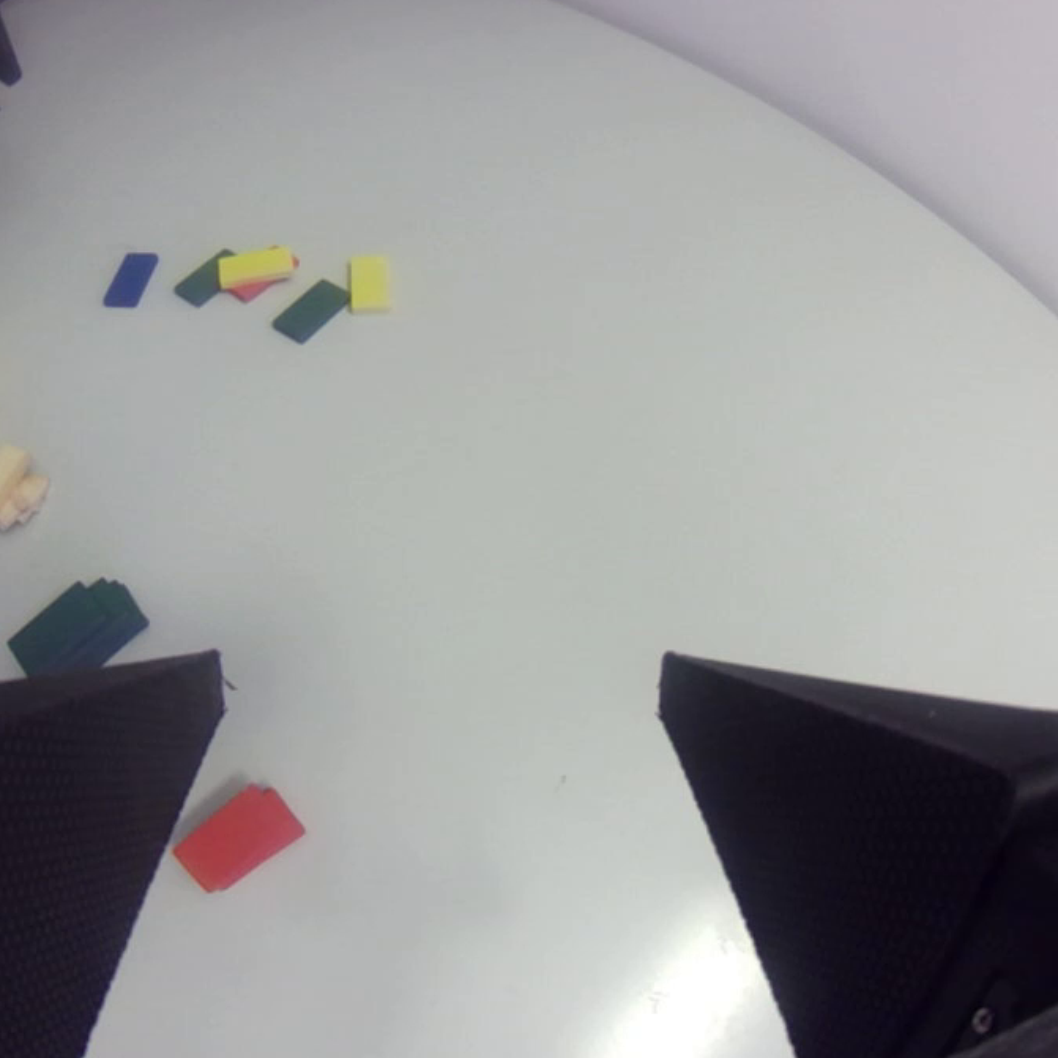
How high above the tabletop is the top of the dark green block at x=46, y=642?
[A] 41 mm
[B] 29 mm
B
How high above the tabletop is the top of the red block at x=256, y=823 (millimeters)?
18 mm
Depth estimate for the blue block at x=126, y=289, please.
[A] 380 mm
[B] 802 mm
A
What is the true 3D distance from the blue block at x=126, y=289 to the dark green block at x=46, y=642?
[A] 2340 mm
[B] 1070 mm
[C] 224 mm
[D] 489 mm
C
